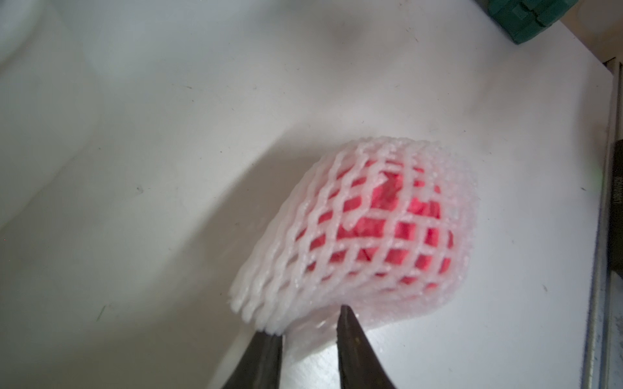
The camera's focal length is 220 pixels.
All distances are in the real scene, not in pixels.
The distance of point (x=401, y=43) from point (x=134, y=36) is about twenty-two centimetres.
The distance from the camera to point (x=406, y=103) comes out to nineteen centimetres.
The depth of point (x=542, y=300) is eighteen centimetres.
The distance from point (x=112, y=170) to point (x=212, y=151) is five centimetres.
